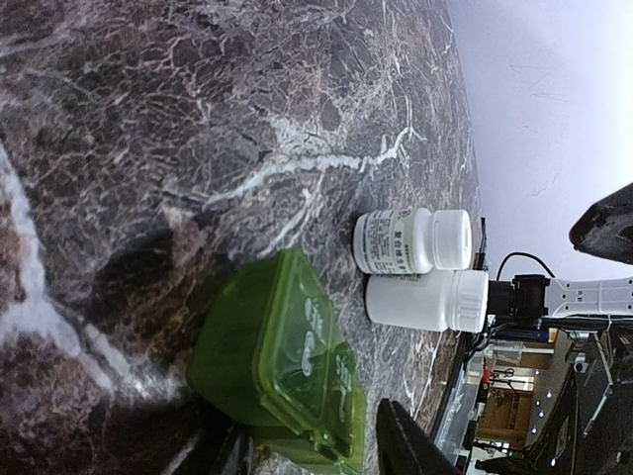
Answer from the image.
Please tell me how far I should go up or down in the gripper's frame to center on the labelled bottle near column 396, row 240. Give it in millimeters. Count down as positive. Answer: -30
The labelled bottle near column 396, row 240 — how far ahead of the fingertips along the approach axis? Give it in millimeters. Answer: 64
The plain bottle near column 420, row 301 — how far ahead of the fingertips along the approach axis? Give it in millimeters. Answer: 63
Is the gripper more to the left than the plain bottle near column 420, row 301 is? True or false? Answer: True
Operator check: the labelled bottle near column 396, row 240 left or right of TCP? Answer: right
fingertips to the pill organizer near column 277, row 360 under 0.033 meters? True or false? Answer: False
